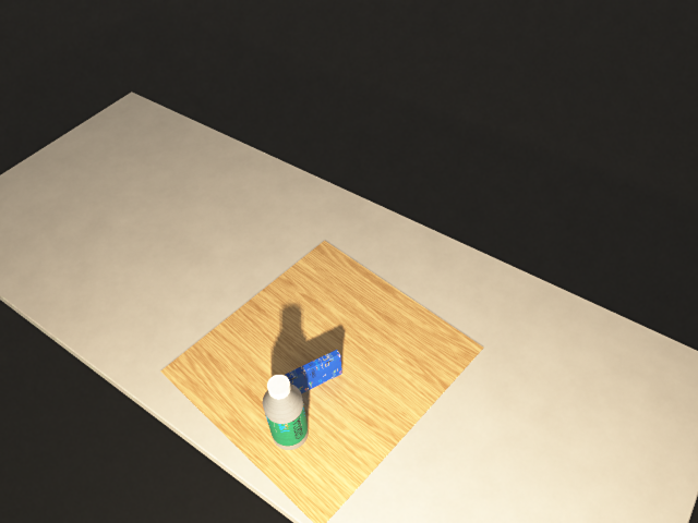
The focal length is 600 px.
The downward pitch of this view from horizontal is 49 degrees.
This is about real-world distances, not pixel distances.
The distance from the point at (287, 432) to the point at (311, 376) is 10.9 centimeters.
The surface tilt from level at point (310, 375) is 89 degrees.
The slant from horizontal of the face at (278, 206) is 0 degrees.
